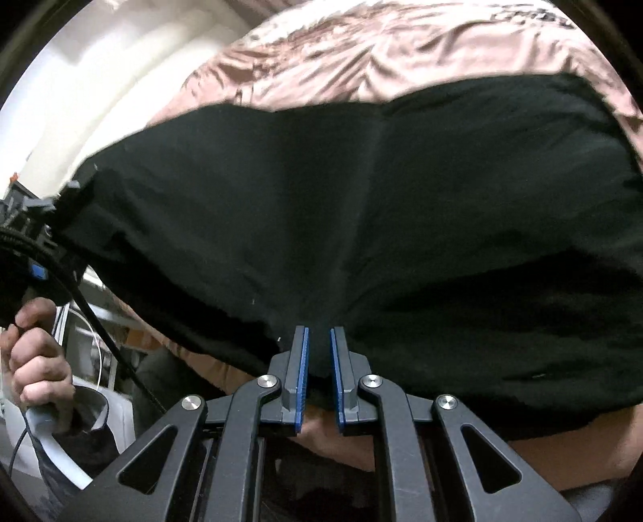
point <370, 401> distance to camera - 7.3 cm
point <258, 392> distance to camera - 7.3 cm
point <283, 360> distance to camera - 9.1 cm
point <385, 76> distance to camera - 31.7 cm
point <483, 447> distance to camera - 4.9 cm
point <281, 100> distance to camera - 42.1 cm
